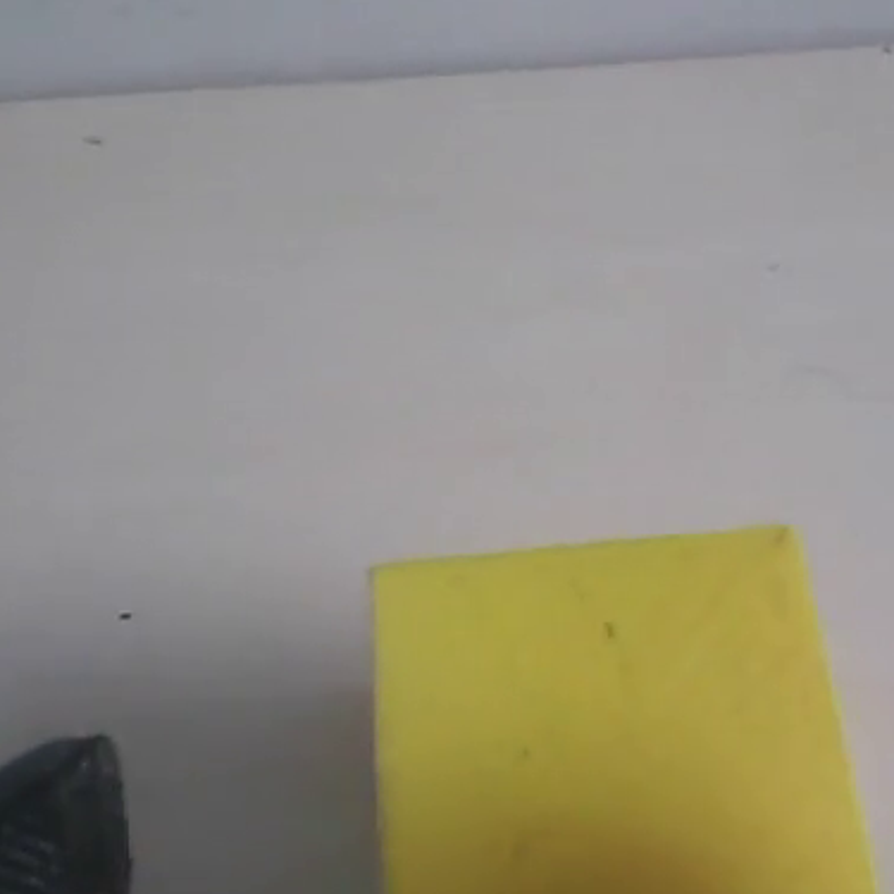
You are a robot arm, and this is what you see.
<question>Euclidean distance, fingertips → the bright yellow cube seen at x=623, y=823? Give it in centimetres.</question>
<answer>2.6</answer>
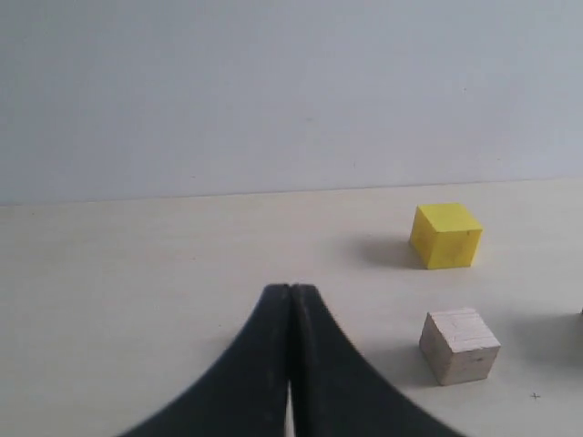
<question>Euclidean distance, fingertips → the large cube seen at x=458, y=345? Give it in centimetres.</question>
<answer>34.8</answer>
